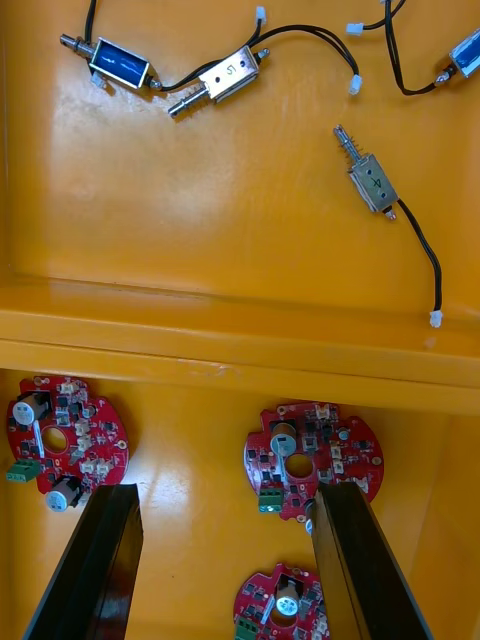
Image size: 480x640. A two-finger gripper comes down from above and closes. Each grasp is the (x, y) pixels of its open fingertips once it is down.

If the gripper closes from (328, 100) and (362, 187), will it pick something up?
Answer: No

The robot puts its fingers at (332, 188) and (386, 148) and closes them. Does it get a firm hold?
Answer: Yes

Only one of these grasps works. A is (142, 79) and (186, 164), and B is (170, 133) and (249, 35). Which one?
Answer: B

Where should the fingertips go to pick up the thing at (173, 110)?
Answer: [[195, 60], [228, 121]]

